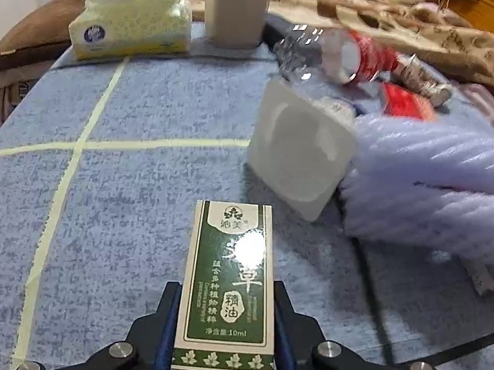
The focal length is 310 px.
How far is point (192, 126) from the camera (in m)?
0.217
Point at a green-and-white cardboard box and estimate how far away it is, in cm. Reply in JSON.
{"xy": [227, 286], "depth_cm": 9.8}
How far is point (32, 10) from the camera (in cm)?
120.2
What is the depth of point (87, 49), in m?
0.289
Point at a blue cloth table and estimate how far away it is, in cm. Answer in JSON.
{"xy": [139, 209], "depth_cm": 16.4}
